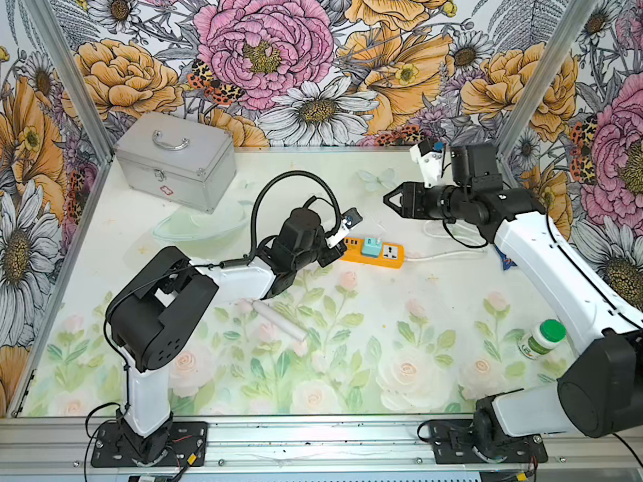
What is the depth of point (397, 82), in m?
1.096
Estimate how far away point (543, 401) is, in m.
0.545
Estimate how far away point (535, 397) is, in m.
0.562
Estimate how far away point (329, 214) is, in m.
0.763
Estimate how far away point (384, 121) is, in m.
1.205
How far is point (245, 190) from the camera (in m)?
1.147
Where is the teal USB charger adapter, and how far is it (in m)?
(372, 249), 0.945 m
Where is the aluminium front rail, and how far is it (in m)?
(259, 461), 0.742 m
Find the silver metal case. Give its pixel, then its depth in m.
(192, 166), 0.993 m
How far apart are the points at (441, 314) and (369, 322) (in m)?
0.170
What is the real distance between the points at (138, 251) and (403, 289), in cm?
64.2
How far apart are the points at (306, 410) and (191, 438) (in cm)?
21.6
